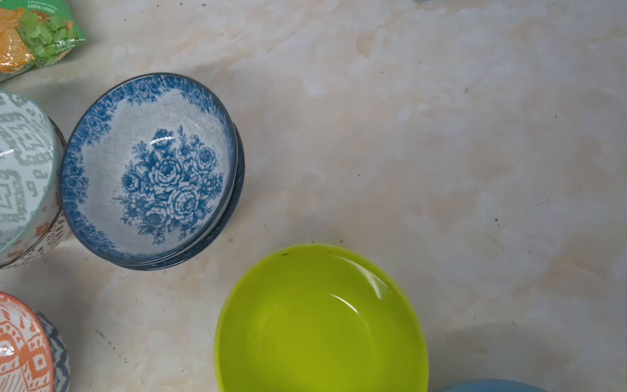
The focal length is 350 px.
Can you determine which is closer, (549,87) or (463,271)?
(463,271)

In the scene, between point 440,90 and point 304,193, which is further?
point 440,90

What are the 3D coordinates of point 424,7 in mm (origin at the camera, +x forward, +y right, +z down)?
(302, 81, -136)

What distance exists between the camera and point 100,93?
281 mm

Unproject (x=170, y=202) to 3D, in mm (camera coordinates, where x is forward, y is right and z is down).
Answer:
(228, -101, 5)

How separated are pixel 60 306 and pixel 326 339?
203 millimetres

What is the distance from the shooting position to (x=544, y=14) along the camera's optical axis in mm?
299

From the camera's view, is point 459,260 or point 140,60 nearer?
point 459,260

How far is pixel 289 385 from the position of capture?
217 millimetres

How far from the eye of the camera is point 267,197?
0.847 ft

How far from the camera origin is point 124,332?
0.229 m

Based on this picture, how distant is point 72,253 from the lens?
0.243m

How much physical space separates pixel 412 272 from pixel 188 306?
0.512 feet

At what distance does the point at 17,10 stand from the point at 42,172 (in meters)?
0.141

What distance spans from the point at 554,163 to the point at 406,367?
16.4cm

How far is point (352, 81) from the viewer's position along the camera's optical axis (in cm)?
28.4

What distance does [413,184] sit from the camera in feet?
0.864
